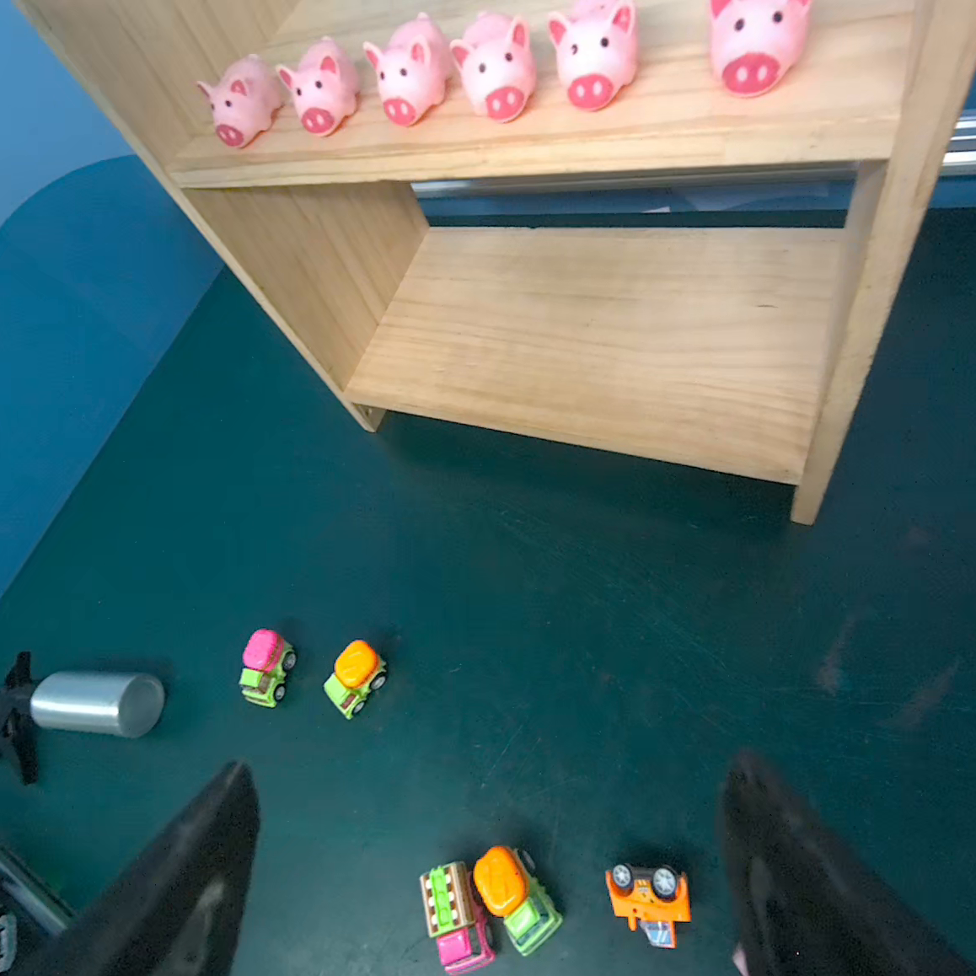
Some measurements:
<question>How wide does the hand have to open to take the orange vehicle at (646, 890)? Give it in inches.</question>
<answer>1.6 inches</answer>
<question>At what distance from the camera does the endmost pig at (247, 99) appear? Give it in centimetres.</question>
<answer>30.7 centimetres</answer>
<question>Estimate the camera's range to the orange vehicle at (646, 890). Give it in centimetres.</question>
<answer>30.8 centimetres</answer>
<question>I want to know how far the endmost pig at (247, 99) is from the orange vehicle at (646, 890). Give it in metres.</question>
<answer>0.457 metres</answer>
